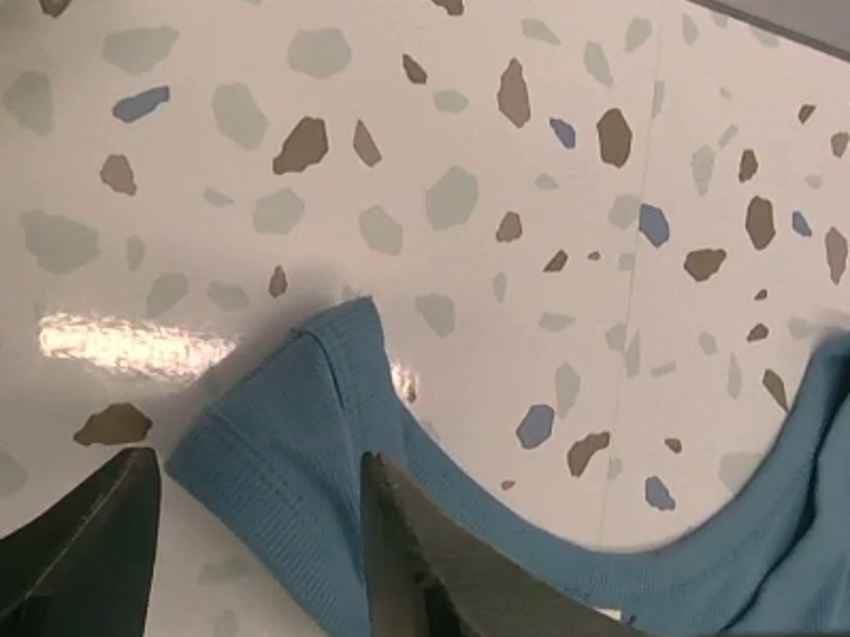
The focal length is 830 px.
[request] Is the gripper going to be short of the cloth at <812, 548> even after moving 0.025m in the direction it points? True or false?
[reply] true
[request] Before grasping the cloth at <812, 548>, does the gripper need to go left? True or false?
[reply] false
